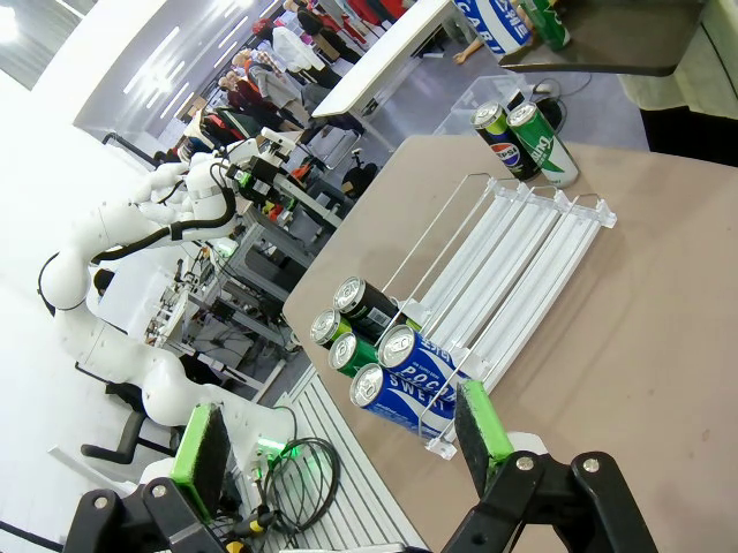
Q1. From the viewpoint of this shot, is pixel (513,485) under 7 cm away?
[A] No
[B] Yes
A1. [A] No

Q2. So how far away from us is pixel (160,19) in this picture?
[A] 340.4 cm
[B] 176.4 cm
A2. [A] 340.4 cm

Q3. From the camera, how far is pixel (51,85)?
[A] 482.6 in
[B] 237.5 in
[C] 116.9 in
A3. [C] 116.9 in

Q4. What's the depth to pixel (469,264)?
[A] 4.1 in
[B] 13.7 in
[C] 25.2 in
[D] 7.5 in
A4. [C] 25.2 in

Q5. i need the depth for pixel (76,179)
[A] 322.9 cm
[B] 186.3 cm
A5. [A] 322.9 cm

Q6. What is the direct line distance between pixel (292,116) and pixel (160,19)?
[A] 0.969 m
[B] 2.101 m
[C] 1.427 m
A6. [B] 2.101 m

